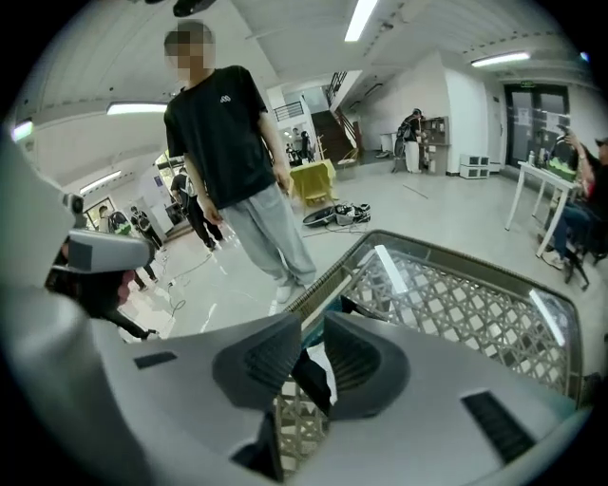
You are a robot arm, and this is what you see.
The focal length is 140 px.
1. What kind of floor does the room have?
A shiny, pale floor
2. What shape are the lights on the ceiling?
The ceiling lights are long, narrow strips.
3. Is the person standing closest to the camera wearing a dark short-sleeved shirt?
Yes, that person is wearing a dark short-sleeved shirt.
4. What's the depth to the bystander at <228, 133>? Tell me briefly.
Close to 0.43m.
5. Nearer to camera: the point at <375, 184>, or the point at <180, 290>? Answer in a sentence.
It looks like the point at <180, 290> is nearer.
